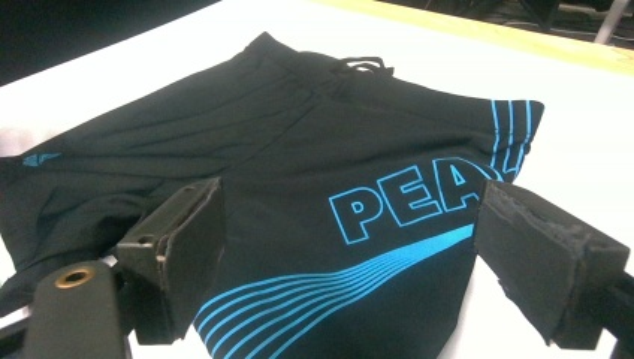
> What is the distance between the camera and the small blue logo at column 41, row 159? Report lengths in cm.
About 30.8 cm from the camera.
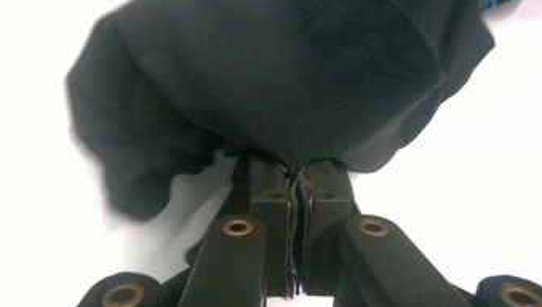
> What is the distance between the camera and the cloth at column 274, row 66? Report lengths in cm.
About 10.2 cm from the camera.
